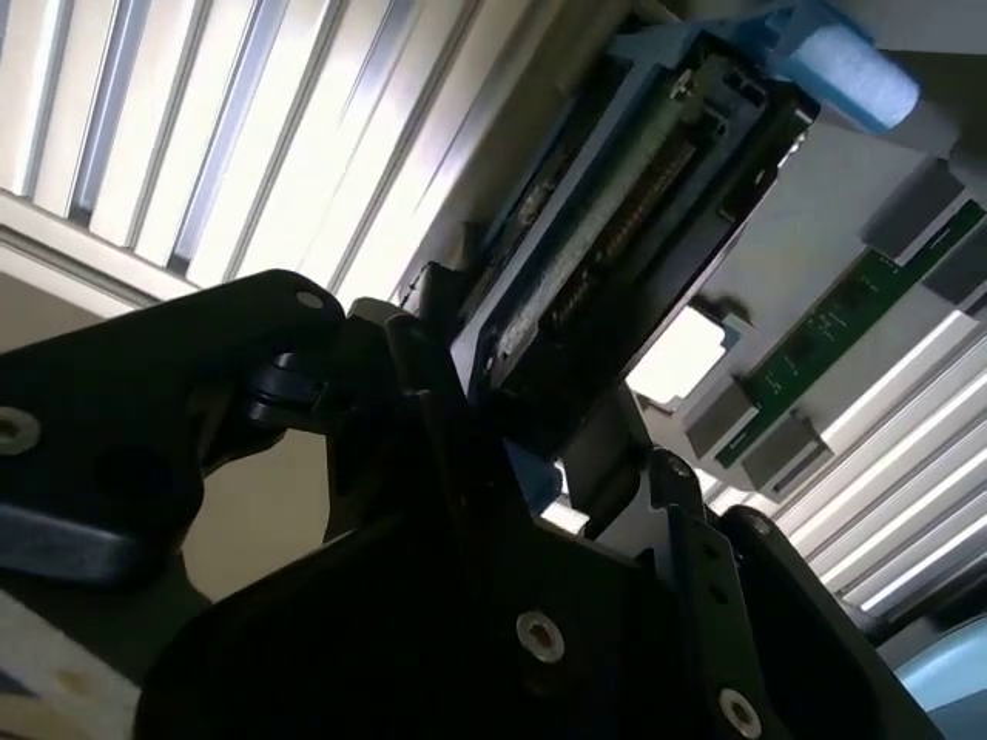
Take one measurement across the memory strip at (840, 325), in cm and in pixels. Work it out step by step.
True span ≈ 2.1 cm
Edge pixels: (818, 303), (856, 341)
Span in pixels = √((856 − 818)² + (341 − 303)²) = 54 px
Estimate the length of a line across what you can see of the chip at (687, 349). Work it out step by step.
True span ≈ 4.2 cm
Edge pixels: (647, 396), (712, 322)
Span in pixels = √((712 − 647)² + (396 − 322)²) = 98 px
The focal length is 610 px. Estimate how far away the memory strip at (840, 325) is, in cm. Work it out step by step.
Distance = focal length × true span / span in pixels = 610 × 2.1 / 54 = 23.7 cm
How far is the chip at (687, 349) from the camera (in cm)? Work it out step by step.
Distance = focal length × true span / span in pixels = 610 × 4.2 / 98 = 26.1 cm
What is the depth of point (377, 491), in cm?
9.5
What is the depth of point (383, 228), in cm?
25.5
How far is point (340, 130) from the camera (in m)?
0.235
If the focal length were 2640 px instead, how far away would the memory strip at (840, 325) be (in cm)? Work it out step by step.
Distance = focal length × true span / span in pixels = 2640 × 2.1 / 54 = 102.7 cm
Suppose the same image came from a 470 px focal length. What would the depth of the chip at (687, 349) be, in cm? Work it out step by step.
Distance = focal length × true span / span in pixels = 470 × 4.2 / 98 = 20.1 cm
